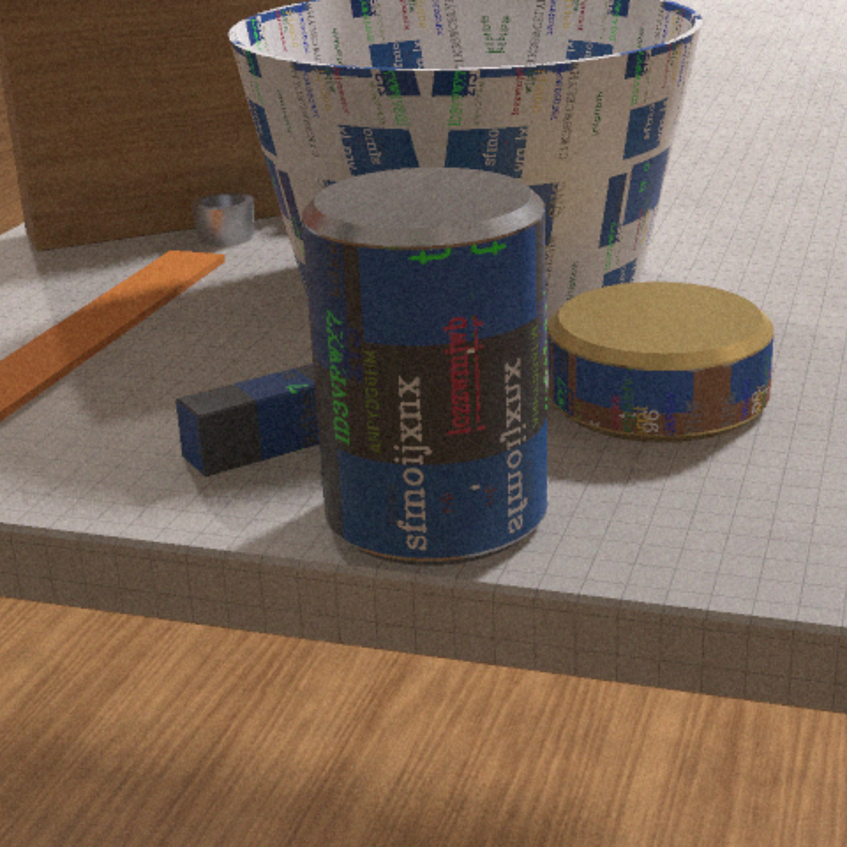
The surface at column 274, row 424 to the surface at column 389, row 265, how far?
About 13 centimetres.
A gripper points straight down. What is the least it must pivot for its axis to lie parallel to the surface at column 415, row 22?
About 11 degrees.
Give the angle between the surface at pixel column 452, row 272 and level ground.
About 90 degrees.
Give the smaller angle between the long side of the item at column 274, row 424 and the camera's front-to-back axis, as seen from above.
About 60 degrees.
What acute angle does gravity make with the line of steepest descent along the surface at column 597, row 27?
About 11 degrees.
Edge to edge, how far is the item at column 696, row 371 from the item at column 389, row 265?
About 4 centimetres.
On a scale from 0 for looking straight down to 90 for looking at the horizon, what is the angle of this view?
About 65 degrees.
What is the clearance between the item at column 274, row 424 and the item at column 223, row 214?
About 23 centimetres.
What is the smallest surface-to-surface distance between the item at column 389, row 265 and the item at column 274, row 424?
About 4 centimetres.
